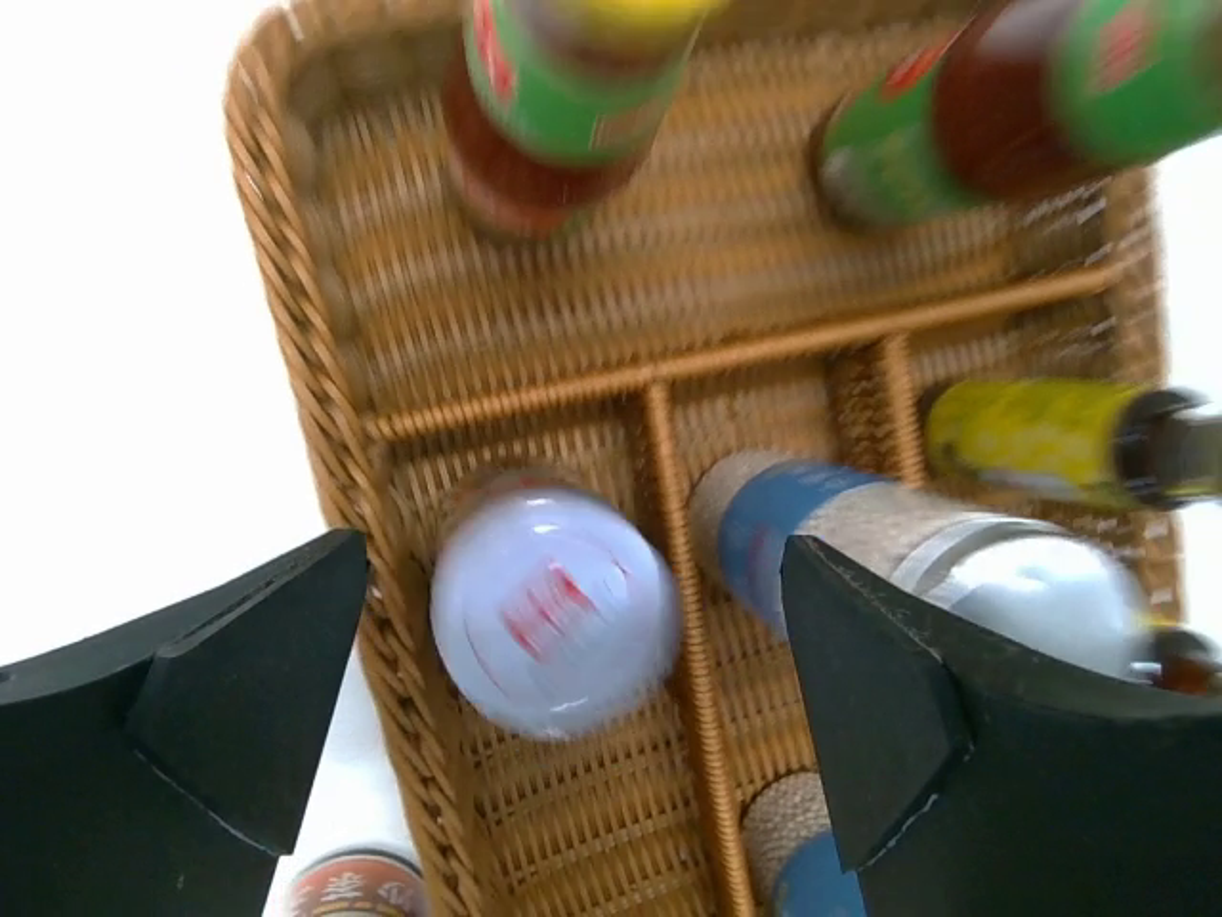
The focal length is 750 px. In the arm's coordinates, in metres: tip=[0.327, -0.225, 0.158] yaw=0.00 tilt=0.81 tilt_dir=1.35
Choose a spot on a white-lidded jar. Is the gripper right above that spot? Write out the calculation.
White-lidded jar: pixel (554, 597)
Going straight down, the gripper lands at: (539, 516)
Error right in the image ≈ 0.004 m
Error up in the image ≈ -0.021 m
Image right, in the arm's axes = (cos(yaw), sin(yaw)) = (cos(0.00), sin(0.00)) = (1.000, 0.000)
Image up, in the arm's axes = (-sin(yaw), cos(yaw)) = (0.000, 1.000)
Move = error right × image right + error up × image up = 0.004 × (1.000, 0.000) + (-0.021) × (0.000, 1.000) = (0.004, -0.021) m
Goal = tip + move = (0.327, -0.225) + (0.004, -0.021) = (0.331, -0.246) m
Distance to move = √(0.004² + (-0.021)²) = 0.021 m
Lined up (within 0.02 m)? 0.021 ≥ 0.02, so no
